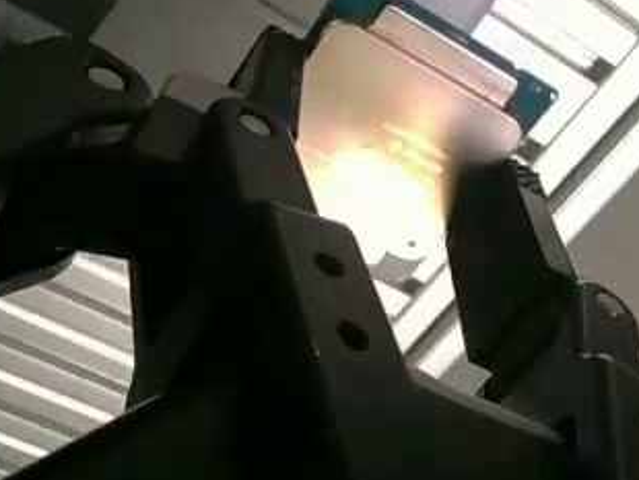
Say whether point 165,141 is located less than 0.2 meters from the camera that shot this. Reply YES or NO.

YES

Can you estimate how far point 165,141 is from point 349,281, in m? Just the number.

0.036

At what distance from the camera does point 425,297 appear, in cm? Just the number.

35.0

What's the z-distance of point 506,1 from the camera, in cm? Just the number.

27.3

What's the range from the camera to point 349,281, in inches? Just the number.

3.3

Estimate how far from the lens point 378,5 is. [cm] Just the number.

13.3

